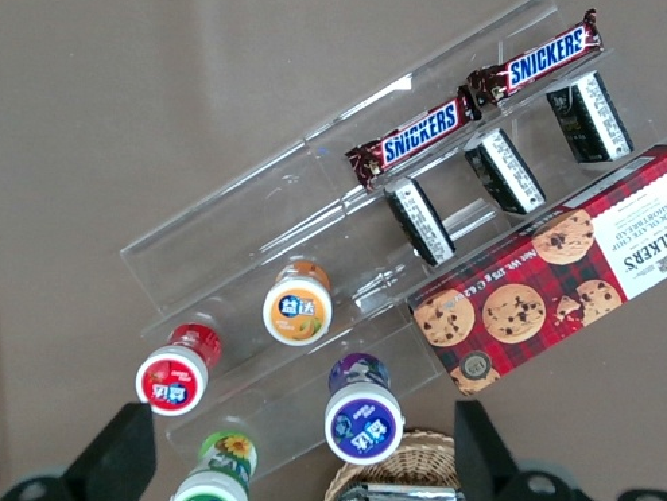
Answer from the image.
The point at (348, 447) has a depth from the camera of 38.7 cm.
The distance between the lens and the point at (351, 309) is 55.1 cm.
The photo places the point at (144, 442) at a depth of 13.9 cm.
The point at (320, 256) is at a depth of 59.1 cm.
